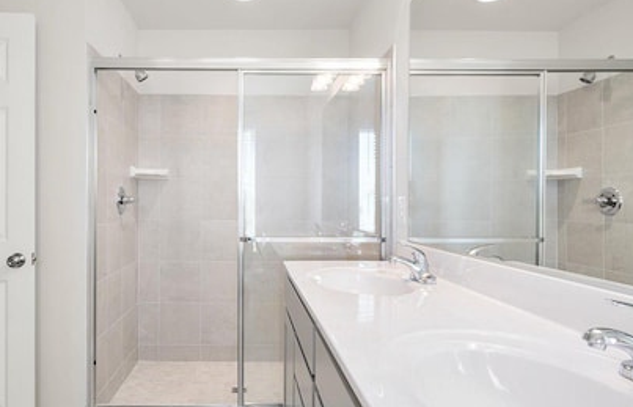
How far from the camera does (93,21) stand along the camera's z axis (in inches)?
76.9

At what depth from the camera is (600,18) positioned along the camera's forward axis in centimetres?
99

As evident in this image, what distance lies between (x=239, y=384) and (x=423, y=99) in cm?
174

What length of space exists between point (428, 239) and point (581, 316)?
81cm

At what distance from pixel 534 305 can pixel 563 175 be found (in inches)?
13.4

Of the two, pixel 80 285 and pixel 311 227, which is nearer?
pixel 80 285

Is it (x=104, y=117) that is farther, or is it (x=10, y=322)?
(x=104, y=117)

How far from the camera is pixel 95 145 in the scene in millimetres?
1968

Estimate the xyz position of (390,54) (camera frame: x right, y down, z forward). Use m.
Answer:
(0.37, -0.79, 2.15)

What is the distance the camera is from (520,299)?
46.1 inches

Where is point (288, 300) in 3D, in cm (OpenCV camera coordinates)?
(-14, 43, 176)

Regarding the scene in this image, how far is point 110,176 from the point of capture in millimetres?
2223

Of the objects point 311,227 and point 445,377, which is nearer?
point 445,377

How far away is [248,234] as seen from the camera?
7.14ft

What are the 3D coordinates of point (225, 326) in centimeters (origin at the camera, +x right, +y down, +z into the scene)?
(-72, 94, 297)

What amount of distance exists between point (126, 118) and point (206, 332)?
5.52 feet

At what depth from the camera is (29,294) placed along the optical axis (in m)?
1.71

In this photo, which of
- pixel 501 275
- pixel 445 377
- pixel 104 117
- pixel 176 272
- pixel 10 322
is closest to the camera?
pixel 445 377

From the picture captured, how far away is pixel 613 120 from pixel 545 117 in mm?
230

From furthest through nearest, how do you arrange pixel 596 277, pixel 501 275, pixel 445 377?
pixel 501 275
pixel 596 277
pixel 445 377

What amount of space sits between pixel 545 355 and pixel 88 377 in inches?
79.1

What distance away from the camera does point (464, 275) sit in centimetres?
146

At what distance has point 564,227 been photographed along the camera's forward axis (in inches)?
42.8
